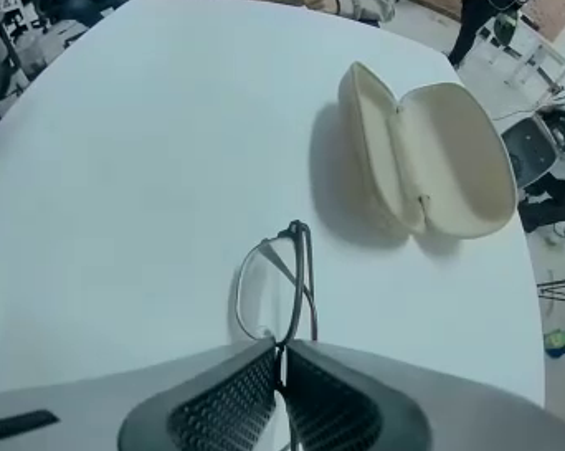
Q1. Is the spot at pixel [218, 298] more distant from the camera than 70 millimetres?
A. No
B. Yes
A1. B. Yes

Q2. What is the Euclidean distance between the spot at pixel [265, 270] and the spot at pixel [161, 184]?
A. 219 millimetres
B. 104 millimetres
A2. B. 104 millimetres

Q3. Which object lies further away from the lens, the spot at pixel [161, 184] or the spot at pixel [96, 291]?
A. the spot at pixel [96, 291]
B. the spot at pixel [161, 184]
A3. B. the spot at pixel [161, 184]

Q4. What's the depth of the spot at pixel [265, 270] in this frame?
A. 117 millimetres
B. 58 millimetres
C. 165 millimetres
D. 82 millimetres
A4. C. 165 millimetres

Q5. The spot at pixel [351, 7] is how far from the camera?
A. 1210 millimetres
B. 608 millimetres
A5. B. 608 millimetres

Q6. distance from camera to the spot at pixel [498, 154]?
A. 49 millimetres
B. 26 millimetres
C. 176 millimetres
D. 93 millimetres
A6. C. 176 millimetres

Q7. I need to know if the spot at pixel [194, 273] is closer than 400 millimetres to the camera.
A. No
B. Yes
A7. B. Yes

